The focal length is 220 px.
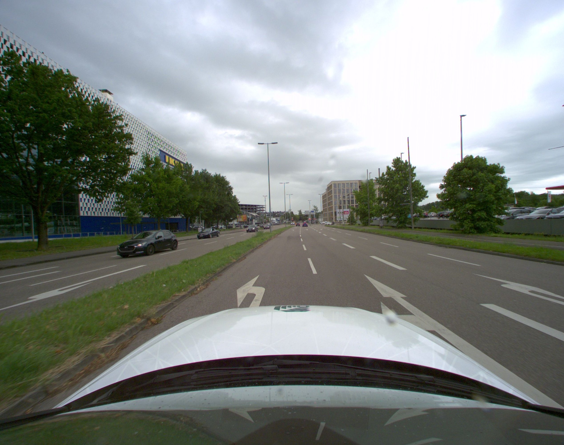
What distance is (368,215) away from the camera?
45.7 metres

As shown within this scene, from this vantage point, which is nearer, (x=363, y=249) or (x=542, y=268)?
(x=542, y=268)

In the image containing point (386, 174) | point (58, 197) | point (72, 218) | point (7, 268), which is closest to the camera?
point (7, 268)

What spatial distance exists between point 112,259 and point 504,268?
54.6 ft

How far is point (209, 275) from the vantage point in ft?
19.3

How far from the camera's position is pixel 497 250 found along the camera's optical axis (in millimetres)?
9581

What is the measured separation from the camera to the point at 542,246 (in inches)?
348

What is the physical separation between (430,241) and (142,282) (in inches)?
641

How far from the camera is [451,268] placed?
21.6 feet

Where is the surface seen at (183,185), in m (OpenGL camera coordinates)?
(-19.63, 7.30, -43.86)

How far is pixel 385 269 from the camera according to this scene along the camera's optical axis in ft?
21.9

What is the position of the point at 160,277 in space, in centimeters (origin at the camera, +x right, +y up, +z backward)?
(-290, -131, -528)

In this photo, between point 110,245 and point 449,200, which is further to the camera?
point 110,245

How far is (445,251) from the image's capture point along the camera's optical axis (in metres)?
10.5

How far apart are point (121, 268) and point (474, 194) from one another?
77.4ft

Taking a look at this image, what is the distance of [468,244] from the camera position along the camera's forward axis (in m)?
11.5

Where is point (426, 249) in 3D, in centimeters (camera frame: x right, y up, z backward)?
(763, -143, -1116)

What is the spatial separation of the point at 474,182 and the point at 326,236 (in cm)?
1412

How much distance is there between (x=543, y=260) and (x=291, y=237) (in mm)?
16895

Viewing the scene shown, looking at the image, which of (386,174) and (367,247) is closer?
(367,247)

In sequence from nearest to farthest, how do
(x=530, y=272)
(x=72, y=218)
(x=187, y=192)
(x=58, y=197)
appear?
(x=530, y=272) < (x=58, y=197) < (x=187, y=192) < (x=72, y=218)

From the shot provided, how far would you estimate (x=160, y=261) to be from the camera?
371 inches

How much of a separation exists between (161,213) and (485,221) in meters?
46.8
